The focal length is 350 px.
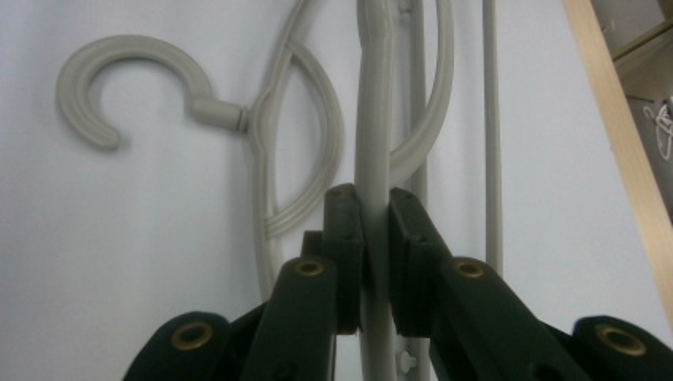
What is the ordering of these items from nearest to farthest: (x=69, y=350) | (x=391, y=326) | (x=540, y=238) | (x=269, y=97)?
(x=391, y=326) → (x=69, y=350) → (x=269, y=97) → (x=540, y=238)

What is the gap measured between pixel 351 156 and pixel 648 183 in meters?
0.33

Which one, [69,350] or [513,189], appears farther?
[513,189]

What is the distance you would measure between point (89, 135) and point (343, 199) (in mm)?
126

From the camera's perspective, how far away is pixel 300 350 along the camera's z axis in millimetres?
50

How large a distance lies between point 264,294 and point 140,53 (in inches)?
5.23

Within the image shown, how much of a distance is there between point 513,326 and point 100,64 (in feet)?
0.64

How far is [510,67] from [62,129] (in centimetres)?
30.8

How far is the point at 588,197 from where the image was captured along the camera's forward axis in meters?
0.27

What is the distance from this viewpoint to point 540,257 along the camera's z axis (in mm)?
234

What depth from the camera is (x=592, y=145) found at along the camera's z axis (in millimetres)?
295

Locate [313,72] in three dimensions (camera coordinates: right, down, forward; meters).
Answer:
(-0.013, -0.071, 0.207)

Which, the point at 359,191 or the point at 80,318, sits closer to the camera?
the point at 359,191

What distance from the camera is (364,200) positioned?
0.10 m

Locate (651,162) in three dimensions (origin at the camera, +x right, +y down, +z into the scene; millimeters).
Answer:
(1435, -126, 1557)

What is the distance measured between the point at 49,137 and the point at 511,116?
29.0 centimetres

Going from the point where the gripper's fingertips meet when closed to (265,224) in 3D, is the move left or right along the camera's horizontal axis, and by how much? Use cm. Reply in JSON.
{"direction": "left", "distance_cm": 4.3}

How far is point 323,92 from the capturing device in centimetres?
20.5

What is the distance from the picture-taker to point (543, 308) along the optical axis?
0.730ft

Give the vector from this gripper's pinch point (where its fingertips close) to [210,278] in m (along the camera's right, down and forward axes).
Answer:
(-0.066, 0.034, 0.045)

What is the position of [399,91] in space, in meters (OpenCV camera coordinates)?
(0.043, -0.067, 0.232)

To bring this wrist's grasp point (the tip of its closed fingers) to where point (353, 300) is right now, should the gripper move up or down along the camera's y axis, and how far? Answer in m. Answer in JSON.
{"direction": "down", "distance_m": 0.018}

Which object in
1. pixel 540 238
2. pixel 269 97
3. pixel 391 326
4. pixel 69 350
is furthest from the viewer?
pixel 540 238

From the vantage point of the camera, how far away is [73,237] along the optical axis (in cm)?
14.3

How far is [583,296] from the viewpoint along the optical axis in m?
0.24

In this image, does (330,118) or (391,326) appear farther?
(330,118)

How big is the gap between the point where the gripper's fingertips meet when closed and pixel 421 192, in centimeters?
10.8
